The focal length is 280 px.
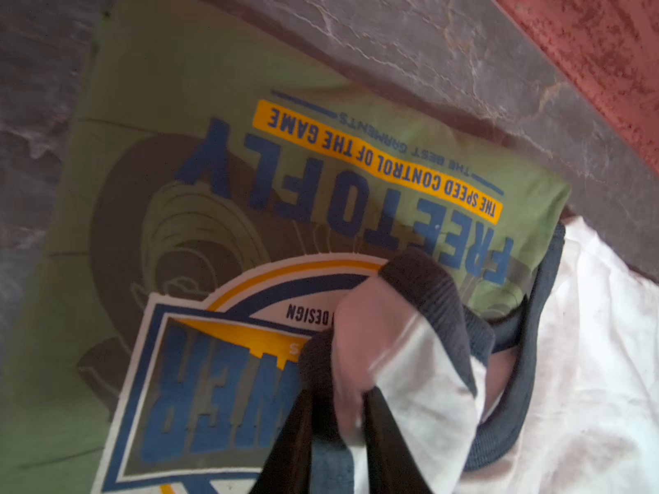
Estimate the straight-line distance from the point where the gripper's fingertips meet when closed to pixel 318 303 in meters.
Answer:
0.04

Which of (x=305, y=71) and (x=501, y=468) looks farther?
(x=501, y=468)

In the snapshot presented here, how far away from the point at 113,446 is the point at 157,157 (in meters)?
0.09

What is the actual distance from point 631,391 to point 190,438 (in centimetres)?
42.3

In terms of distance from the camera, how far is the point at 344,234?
124mm

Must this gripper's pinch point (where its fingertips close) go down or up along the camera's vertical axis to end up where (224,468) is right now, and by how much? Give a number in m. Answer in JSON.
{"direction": "down", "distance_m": 0.028}

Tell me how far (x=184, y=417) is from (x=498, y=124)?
0.25 meters

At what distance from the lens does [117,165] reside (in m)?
0.10

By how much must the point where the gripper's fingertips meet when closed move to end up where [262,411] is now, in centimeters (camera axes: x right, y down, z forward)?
(-2.9, 1.1, 1.7)

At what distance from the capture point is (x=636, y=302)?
0.26 metres

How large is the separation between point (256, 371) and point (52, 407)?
6.1 centimetres

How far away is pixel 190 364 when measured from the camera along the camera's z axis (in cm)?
10.4

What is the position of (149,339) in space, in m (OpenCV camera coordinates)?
(-0.062, 0.030, 0.099)

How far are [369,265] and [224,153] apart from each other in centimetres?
7.5

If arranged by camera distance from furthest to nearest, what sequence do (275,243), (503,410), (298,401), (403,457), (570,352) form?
1. (570,352)
2. (503,410)
3. (275,243)
4. (298,401)
5. (403,457)

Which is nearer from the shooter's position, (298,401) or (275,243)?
(298,401)

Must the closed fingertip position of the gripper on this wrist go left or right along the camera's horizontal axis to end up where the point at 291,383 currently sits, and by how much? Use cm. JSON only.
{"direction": "left", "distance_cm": 1.8}

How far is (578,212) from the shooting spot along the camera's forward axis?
0.791 ft

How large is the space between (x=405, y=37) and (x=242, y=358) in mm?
189

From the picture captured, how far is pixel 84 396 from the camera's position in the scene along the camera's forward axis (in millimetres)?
92

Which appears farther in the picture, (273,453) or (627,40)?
(627,40)

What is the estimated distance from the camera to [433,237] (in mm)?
140

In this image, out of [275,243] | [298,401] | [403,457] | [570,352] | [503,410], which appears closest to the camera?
[403,457]

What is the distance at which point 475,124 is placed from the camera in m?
0.19

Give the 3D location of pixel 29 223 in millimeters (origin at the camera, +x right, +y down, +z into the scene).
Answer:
(-111, -8, 107)

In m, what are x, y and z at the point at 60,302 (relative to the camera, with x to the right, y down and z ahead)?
(-0.084, 0.016, 0.090)

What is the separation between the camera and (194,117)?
104mm
